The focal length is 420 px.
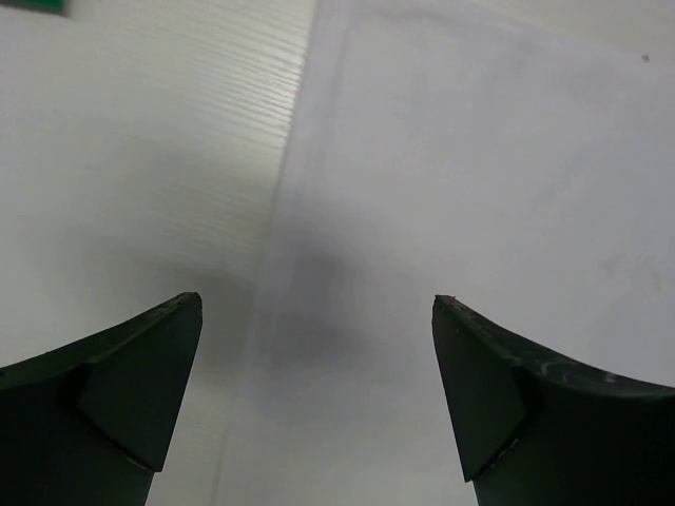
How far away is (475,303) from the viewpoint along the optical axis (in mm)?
249

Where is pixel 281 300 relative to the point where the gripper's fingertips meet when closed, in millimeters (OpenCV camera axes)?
(-23, 9, 91)

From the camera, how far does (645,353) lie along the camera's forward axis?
10.44 inches

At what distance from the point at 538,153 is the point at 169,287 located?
0.222 metres

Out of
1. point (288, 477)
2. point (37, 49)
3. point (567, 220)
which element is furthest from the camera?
point (288, 477)

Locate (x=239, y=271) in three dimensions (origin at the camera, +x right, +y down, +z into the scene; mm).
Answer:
(-51, 8, 235)

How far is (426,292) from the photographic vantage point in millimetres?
246

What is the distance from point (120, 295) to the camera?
234 mm

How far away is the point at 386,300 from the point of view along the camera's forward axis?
0.804ft

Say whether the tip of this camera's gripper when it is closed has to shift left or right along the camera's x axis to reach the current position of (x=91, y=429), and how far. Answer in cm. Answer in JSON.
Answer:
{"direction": "left", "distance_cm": 4.3}

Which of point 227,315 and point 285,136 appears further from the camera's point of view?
point 227,315

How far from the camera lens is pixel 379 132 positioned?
22.3cm

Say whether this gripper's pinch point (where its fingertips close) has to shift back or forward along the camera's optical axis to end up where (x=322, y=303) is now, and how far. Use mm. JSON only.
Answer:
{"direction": "forward", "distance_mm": 93}

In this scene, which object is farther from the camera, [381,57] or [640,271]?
[640,271]

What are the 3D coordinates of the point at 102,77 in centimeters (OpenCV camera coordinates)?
(-11.5, -9.1, 20.8)

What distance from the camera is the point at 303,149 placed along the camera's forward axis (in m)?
0.223

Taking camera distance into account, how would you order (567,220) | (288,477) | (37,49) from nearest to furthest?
(37,49), (567,220), (288,477)

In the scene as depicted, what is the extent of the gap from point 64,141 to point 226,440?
19.5cm

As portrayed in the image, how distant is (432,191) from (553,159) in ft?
0.233

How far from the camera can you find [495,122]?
226 millimetres

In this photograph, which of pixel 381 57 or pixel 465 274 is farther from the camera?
pixel 465 274

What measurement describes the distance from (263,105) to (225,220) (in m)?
0.065

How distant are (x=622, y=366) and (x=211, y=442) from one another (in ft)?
0.881

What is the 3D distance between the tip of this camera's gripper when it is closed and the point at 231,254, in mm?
99

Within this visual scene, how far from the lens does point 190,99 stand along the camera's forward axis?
0.699ft

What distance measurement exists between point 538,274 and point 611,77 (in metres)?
0.115

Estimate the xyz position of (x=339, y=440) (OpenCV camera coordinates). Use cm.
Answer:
(0.6, 11.7, 26.4)
